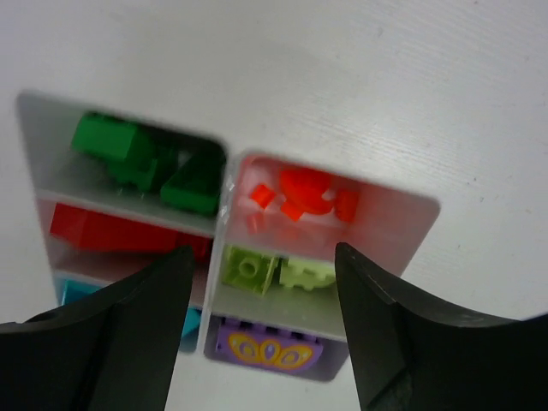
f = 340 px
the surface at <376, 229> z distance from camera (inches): 8.4
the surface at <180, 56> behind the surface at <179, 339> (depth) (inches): 5.3
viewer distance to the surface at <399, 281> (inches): 3.9
